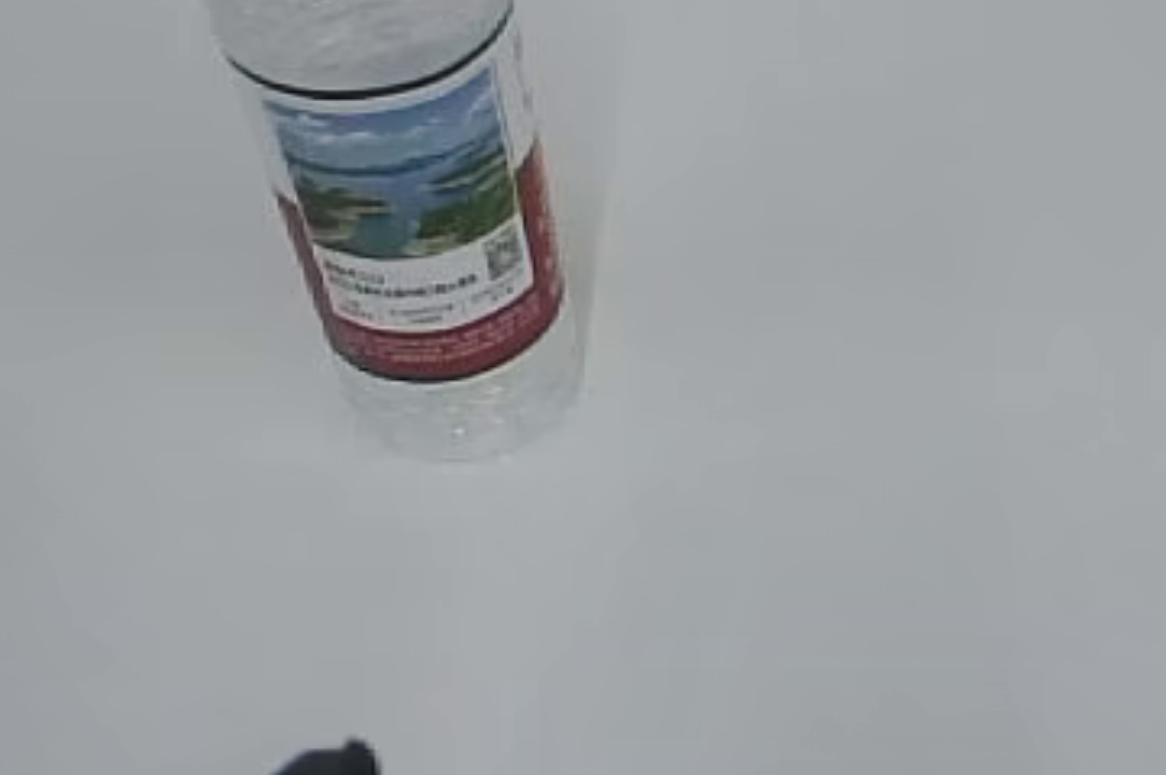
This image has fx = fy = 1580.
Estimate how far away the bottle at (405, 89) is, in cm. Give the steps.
Physical span ≈ 5.8 cm
Opposite edges: (252, 119), (524, 66)
Apparent span = √((524 - 252)² + (119 - 66)²) = 277 px
Depth = focal length · physical span / apparent span = 1580 · 5.8 / 277 = 33.1 cm
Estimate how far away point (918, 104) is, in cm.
51.0
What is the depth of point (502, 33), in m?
0.34
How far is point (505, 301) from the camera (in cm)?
38.1
